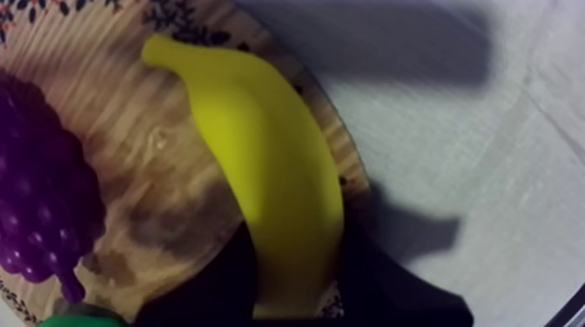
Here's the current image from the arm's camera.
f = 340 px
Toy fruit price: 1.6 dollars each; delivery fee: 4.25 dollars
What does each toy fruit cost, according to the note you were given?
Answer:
Each toy fruit costs 1.6 dollars.
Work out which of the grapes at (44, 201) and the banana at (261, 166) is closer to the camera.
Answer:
The banana.
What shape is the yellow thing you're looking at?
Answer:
It is long and gently curved, with a narrow stem at one end.
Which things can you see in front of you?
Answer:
Toy banana, purple grapes, patterned plate, pale cloth, green object
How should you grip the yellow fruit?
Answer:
Gently, across its middle
